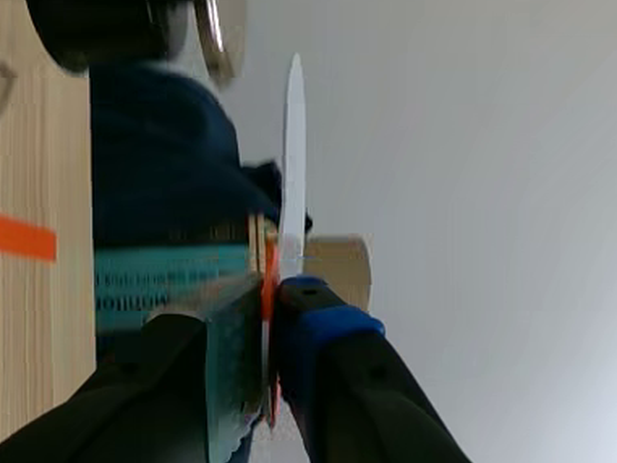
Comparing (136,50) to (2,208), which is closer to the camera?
(136,50)

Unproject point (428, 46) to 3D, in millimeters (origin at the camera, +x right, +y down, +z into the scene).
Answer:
(154, -237, 826)

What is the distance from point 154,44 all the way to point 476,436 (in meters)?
1.413

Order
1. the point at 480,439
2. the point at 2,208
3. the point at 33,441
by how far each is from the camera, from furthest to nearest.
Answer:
the point at 480,439, the point at 2,208, the point at 33,441

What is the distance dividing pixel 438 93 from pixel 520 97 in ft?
0.374

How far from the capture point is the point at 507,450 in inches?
56.04

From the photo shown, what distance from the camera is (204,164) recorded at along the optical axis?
20.87 inches

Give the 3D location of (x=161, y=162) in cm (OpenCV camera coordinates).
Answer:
(-11.6, -5.4, 51.1)

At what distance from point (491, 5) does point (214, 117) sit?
15.92 inches

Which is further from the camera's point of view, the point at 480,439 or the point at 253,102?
the point at 480,439

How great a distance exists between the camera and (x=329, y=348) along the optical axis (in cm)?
9.8

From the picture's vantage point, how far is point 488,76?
0.850m

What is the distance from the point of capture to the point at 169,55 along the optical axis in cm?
14.8

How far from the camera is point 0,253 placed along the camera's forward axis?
0.329 m

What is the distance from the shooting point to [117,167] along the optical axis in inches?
19.48

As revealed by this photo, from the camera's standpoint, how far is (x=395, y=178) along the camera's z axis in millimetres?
955

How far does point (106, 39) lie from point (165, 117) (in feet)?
1.410

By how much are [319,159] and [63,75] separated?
540 millimetres

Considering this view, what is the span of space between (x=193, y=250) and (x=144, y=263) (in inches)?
1.58

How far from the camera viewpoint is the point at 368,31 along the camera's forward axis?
32.13 inches

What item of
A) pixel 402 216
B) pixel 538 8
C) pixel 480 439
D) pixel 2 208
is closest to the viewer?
pixel 2 208

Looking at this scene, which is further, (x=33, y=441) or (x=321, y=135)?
(x=321, y=135)

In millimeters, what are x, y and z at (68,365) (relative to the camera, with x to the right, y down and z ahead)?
(-150, 84, 397)
